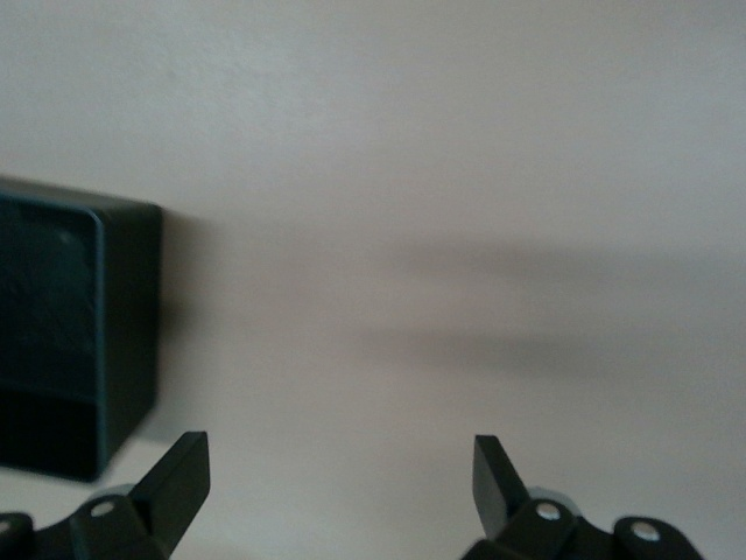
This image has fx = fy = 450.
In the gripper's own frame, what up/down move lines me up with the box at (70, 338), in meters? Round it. It's 0.03 m down in the gripper's frame.
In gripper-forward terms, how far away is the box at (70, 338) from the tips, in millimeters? 291 mm in the pointing direction.
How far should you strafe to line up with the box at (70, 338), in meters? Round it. It comes to 0.30 m to the left.
